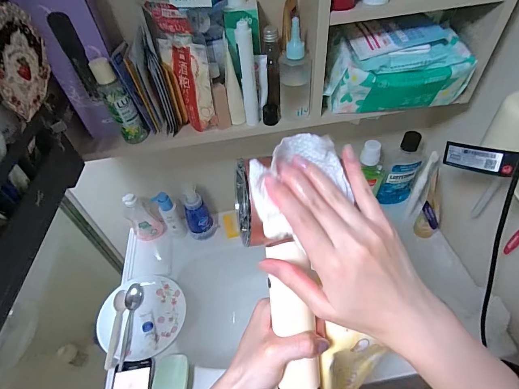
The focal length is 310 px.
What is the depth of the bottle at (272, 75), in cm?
50.0
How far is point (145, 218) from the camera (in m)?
0.748
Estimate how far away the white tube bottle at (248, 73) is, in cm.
46.7
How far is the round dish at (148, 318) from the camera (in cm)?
67.3
